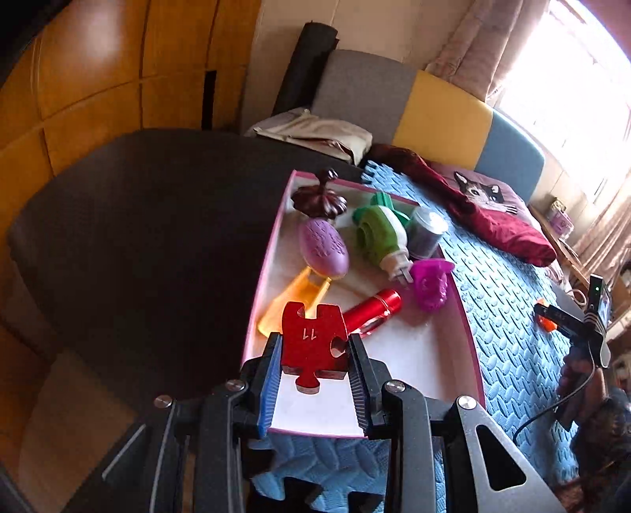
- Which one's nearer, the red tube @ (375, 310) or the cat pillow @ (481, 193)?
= red tube
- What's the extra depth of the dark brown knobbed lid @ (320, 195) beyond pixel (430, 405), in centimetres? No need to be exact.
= 18
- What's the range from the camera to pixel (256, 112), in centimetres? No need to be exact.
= 116
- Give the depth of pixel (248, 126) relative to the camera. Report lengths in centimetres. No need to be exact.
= 122
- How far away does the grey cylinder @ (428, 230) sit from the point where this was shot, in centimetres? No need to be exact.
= 22
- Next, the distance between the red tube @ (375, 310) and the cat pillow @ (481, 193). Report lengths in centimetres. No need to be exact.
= 82
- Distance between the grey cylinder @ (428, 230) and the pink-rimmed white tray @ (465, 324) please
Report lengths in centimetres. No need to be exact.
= 10
